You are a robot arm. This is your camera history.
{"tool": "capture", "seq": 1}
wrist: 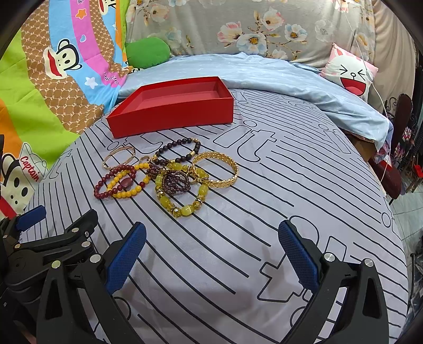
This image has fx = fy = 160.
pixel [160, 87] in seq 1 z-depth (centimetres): 42.7
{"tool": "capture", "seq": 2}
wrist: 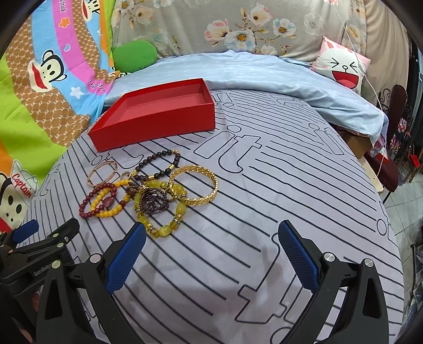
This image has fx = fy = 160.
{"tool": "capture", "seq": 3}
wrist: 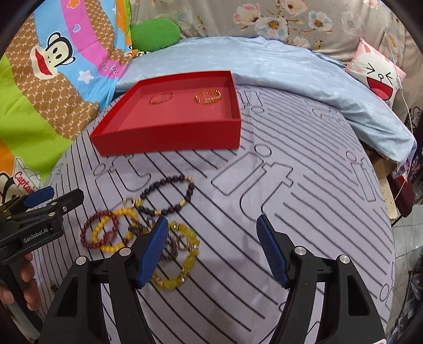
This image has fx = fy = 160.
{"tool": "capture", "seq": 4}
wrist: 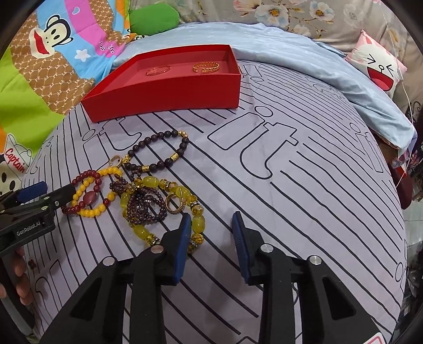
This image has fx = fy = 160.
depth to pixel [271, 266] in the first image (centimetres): 12.1
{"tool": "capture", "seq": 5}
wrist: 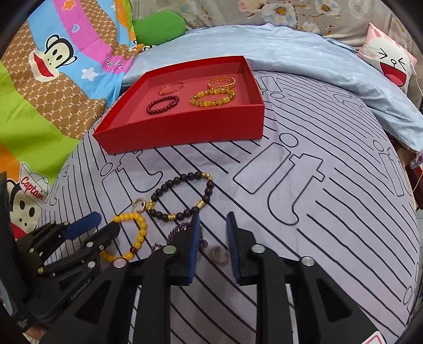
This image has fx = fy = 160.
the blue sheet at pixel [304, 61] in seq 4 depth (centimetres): 30.0
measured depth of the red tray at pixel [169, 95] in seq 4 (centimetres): 18.4
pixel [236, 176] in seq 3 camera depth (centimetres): 20.5
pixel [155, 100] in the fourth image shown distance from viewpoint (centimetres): 18.8
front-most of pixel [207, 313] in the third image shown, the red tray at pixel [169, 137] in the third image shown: pixel [207, 313] in the third image shown
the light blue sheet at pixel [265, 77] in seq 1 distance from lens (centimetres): 49.1
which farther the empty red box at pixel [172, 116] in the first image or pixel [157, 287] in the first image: empty red box at pixel [172, 116] in the first image
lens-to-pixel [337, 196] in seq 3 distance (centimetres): 17.3
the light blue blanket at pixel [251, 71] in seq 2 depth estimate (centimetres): 52.6
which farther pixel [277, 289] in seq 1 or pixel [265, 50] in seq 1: pixel [265, 50] in seq 1
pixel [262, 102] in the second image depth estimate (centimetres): 37.1
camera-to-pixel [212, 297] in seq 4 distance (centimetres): 9.4
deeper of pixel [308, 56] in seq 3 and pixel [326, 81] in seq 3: pixel [308, 56] in seq 3
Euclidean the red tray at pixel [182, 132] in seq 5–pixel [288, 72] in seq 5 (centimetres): 31.0
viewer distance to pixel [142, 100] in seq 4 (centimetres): 18.8
